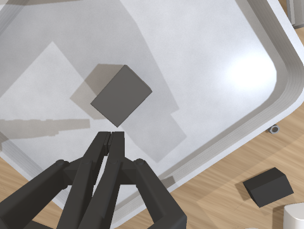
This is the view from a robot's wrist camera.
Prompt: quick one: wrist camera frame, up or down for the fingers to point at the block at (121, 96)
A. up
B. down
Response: A

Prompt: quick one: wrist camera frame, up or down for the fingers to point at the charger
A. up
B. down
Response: B

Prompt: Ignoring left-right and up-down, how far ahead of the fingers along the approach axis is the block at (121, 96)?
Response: 1.2 cm

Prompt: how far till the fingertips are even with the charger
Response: 2.1 cm

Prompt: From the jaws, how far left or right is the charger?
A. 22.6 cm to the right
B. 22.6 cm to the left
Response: A

